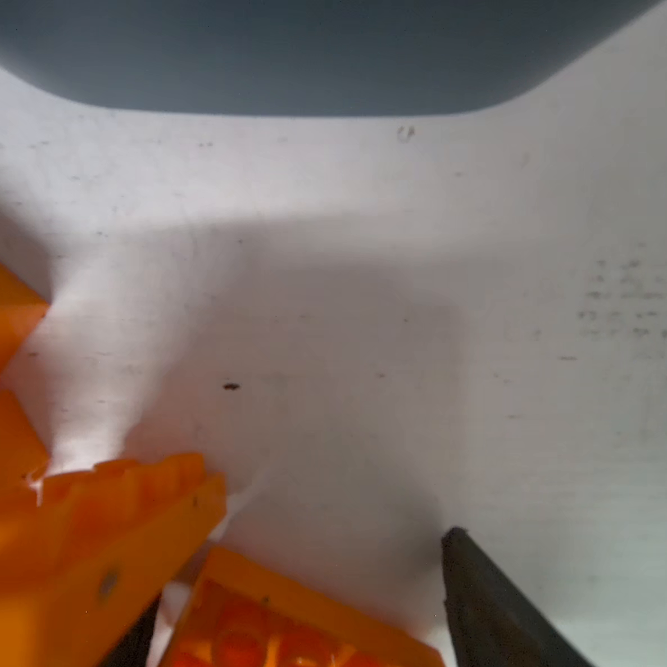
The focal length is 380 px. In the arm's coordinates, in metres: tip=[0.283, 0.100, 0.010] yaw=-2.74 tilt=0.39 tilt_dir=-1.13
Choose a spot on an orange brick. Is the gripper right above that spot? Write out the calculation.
Orange brick: pixel (292, 631)
Going straight down, the gripper lands at: (305, 542)
Gap right in the image ≈ -0.003 m
Gap up in the image ≈ -0.015 m
Image right, in the arm's axes = (cos(yaw), sin(yaw)) = (cos(-2.74), sin(-2.74)) = (-0.920, -0.391)
Image up, in the arm's axes = (-sin(yaw), cos(yaw)) = (0.391, -0.920)
Move = gap right · image right + gap up · image up = -0.003 · (-0.920, -0.391) + (-0.015) · (0.391, -0.920) = (-0.003, 0.015) m
Goal = tip + move = (0.283, 0.100) + (-0.003, 0.015) = (0.280, 0.115) m
Distance to move = √((-0.003)² + 0.015²) = 0.015 m
Lined up (within 0.02 m)? 0.015 < 0.02, so yes
